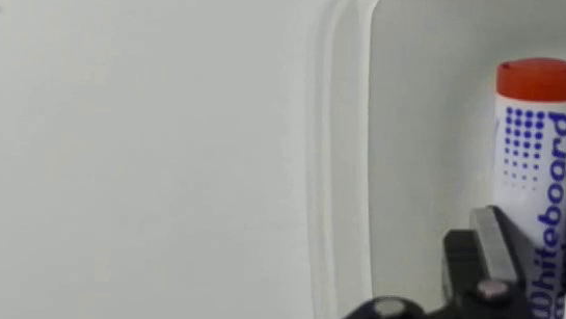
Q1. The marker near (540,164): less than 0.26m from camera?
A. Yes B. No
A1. A. Yes

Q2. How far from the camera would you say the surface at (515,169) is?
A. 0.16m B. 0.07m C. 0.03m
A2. A. 0.16m

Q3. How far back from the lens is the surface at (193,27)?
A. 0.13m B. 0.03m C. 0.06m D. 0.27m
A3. D. 0.27m

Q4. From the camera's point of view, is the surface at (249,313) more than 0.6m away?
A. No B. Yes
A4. A. No

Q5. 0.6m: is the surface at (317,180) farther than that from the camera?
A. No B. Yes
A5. A. No

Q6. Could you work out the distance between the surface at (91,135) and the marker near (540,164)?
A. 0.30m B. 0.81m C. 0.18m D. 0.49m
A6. C. 0.18m

